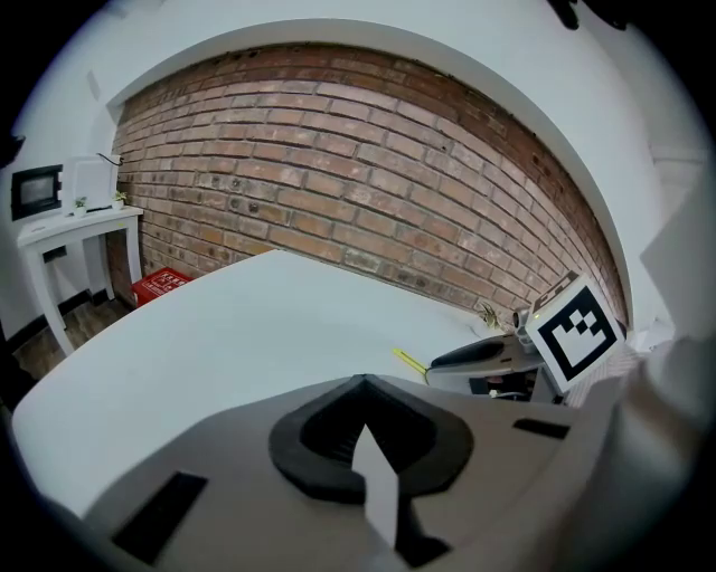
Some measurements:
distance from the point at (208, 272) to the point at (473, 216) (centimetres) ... 93.1
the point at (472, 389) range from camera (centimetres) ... 13.1
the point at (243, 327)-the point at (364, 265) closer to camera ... point at (243, 327)
